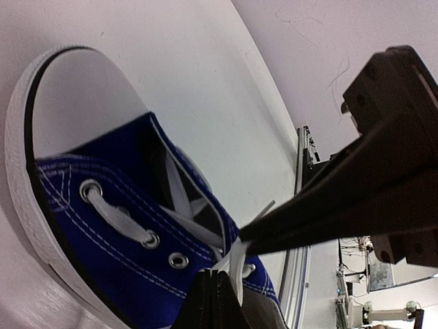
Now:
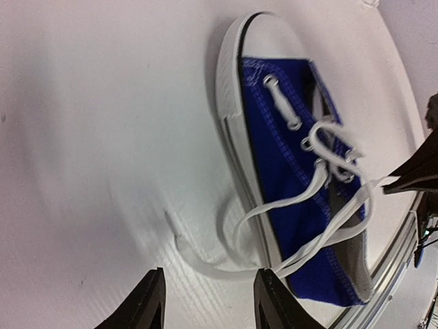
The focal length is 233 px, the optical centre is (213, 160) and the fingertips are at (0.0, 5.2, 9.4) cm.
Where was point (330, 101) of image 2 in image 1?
[194, 174]
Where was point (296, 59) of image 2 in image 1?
[126, 125]
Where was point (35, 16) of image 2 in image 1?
out of view
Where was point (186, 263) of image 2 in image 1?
out of view
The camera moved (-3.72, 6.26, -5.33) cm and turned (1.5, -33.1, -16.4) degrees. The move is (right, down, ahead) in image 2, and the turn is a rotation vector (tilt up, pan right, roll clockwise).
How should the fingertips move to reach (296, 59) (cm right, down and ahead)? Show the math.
In image 1: (126, 125)
Lens distortion: too large to triangulate
Depth ≈ 16.2 cm
Right of the camera ≈ 6.5 cm
Down from the camera ≈ -7.8 cm
Offset = (right, down, depth) - fingertips = (6.5, -7.8, 16.2) - (0.0, 5.2, 9.4) = (6.5, -13.0, 6.8) cm
Would the fingertips close on that exact spot? no
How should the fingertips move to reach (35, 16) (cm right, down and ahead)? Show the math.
In image 1: out of view, so can't triangulate
Depth ≈ 11.7 cm
Right of the camera ≈ -13.4 cm
Down from the camera ≈ -10.8 cm
Offset = (right, down, depth) - fingertips = (-13.4, -10.8, 11.7) - (0.0, 5.2, 9.4) = (-13.4, -16.0, 2.3) cm
Would the fingertips close on that exact spot? no
